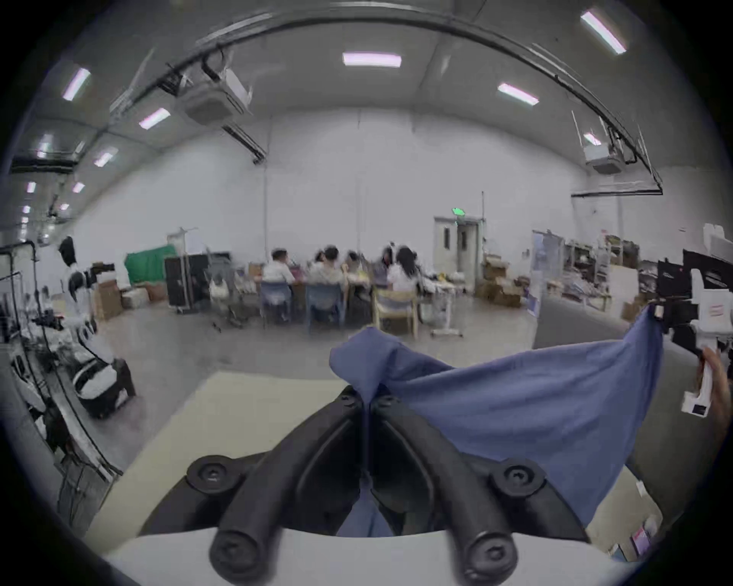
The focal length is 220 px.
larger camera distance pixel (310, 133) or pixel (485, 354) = pixel (310, 133)
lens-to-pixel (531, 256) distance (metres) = 5.92
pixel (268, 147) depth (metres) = 4.87
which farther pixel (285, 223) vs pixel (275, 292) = pixel (285, 223)
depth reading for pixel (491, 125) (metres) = 4.89
